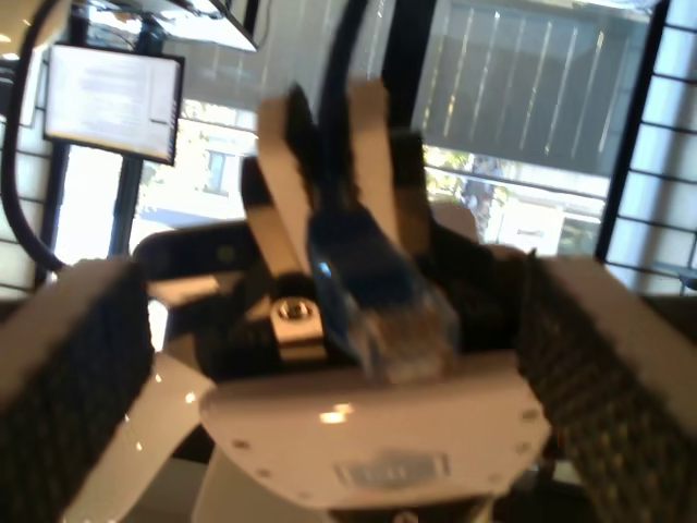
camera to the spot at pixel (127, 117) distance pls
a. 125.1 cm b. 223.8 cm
b
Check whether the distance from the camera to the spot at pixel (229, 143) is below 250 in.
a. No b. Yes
b
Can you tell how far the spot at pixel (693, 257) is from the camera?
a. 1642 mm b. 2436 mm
b
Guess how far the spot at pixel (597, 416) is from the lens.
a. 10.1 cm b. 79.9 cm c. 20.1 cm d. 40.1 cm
a
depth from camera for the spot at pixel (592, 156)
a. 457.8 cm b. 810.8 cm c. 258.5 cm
c
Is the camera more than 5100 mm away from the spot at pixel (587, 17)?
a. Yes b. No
b
